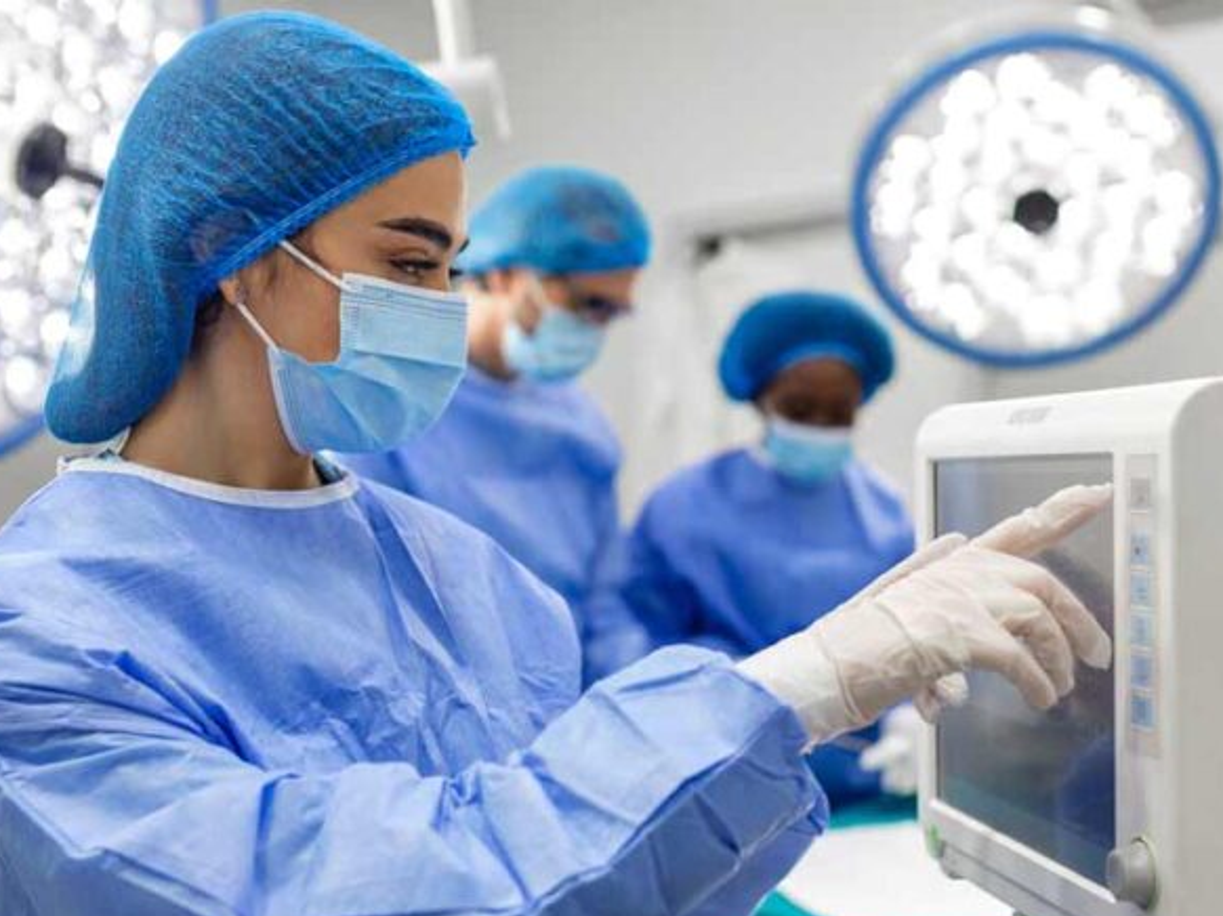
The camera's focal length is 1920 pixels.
### Could you estimate how far the patient monitor at column 1190, row 702 is from the camera in centimeters? Round it.
around 96 centimeters

### Could you estimate how far the point at column 387, row 337 is from the camera in centimeters? Round it.
around 115 centimeters

### Could you estimate how far the point at column 505, row 856 is from the camera in centimeters? Round it.
around 91 centimeters

